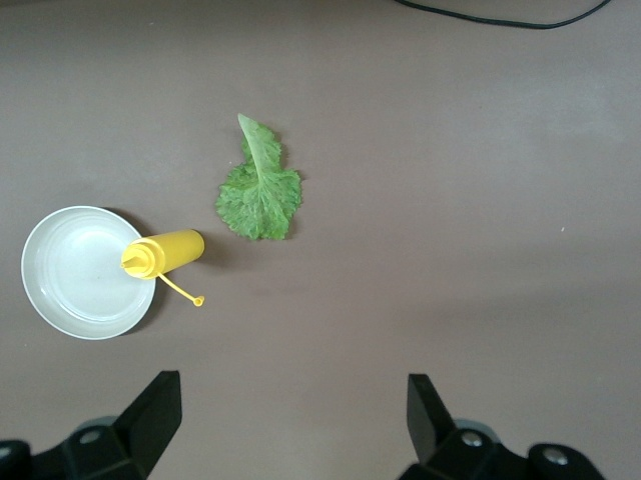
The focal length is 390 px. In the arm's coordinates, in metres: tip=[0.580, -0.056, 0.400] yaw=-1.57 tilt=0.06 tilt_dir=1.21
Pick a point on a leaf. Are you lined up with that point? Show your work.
Leaf: at (258, 199)
Where the gripper would land: (327, 256)
Gap right in the image ≈ -0.095 m
Gap up in the image ≈ 0.083 m
Image right, in the arm's axes = (cos(yaw), sin(yaw)) = (cos(-1.57), sin(-1.57)) = (0.001, -1.000)
Image up, in the arm's axes = (-sin(yaw), cos(yaw)) = (1.000, 0.001)
Move = gap right × image right + gap up × image up = -0.095 × (0.001, -1.000) + 0.083 × (1.000, 0.001) = (0.083, 0.095) m
New position = tip + move = (0.580, -0.056) + (0.083, 0.095) = (0.663, 0.039) m
Length of the move = √(0.083² + 0.095²) = 0.126 m
Lined up (within 0.02 m)? 0.126 ≥ 0.02, so no
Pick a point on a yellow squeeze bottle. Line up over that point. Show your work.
Yellow squeeze bottle: at (150, 257)
Where the gripper would land: (327, 256)
Gap right in the image ≈ -0.187 m
Gap up in the image ≈ 0.020 m
Image right, in the arm's axes = (cos(yaw), sin(yaw)) = (cos(-1.57), sin(-1.57)) = (0.001, -1.000)
Image up, in the arm's axes = (-sin(yaw), cos(yaw)) = (1.000, 0.001)
Move = gap right × image right + gap up × image up = -0.187 × (0.001, -1.000) + 0.020 × (1.000, 0.001) = (0.020, 0.187) m
New position = tip + move = (0.580, -0.056) + (0.020, 0.187) = (0.600, 0.131) m
Length of the move = √(0.020² + 0.187²) = 0.188 m
Lined up before the move (within 0.02 m)? 0.188 ≥ 0.02, so no
